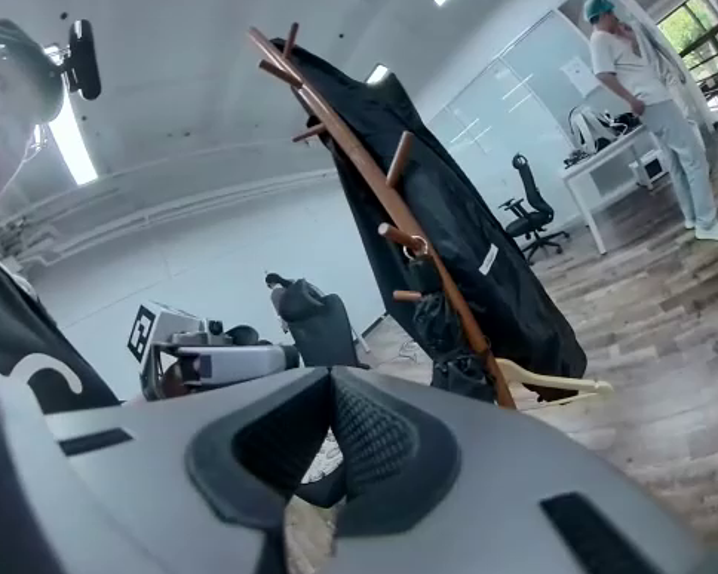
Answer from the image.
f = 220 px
Are the camera and the umbrella at 451,332 more than 19 cm apart? Write 1 for yes and 0 for no. 1
What depth does the camera see the point at 172,98 at in cm? Digits only. 157.3
which is deeper the point at 245,157 or the point at 337,147 point at 245,157
How far does the point at 442,162 lie from the point of view of this shot in cm? Digits only. 35.9
What's the depth to the point at 353,318 in cm? Digits only. 373.6
Report the point-to-point distance between the point at 442,162 and the umbrella at 451,332. [cm] Digits only. 29.6
What's the camera's distance to the point at 181,279 in cm? Digits only. 239.3
